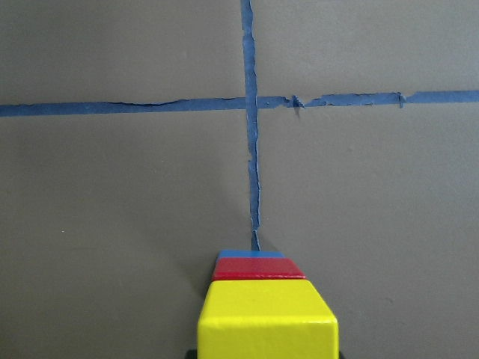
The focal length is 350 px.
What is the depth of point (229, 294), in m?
0.17
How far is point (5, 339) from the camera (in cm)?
27.5
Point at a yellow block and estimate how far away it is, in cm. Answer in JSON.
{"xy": [277, 318], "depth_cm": 14.2}
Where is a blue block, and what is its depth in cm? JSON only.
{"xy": [228, 253], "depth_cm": 26.8}
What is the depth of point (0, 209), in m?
0.28
